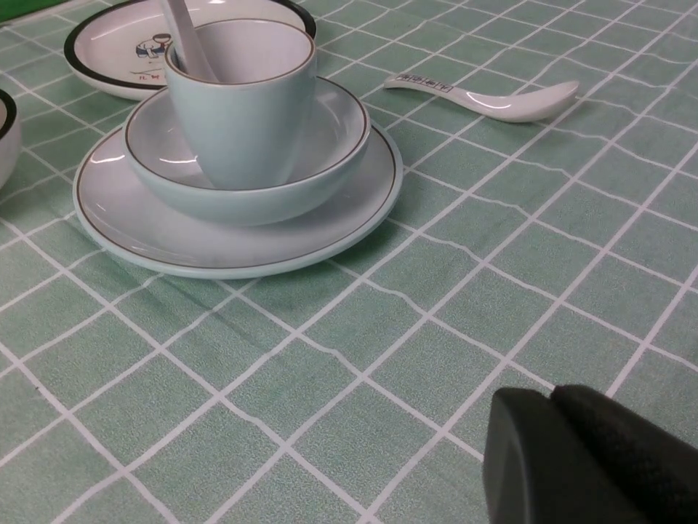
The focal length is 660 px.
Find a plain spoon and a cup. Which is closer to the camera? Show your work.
Plain spoon: at (539, 104), depth: about 40.9 cm
Cup: at (242, 115), depth: about 30.4 cm
Compare the depths: 30.4 < 40.9
Answer: cup
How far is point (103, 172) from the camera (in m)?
0.370
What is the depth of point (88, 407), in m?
0.273
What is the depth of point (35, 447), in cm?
25.9
